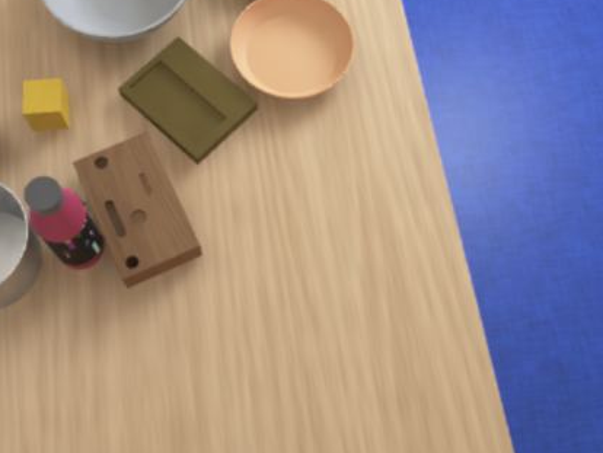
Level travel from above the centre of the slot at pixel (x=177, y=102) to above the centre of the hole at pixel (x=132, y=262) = 18 cm
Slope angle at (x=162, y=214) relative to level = 0°
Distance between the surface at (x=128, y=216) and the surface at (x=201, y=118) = 14 cm
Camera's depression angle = 70°
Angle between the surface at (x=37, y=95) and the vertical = 90°
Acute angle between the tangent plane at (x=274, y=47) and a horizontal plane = 0°
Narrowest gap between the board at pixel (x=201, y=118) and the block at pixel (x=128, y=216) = 2 cm
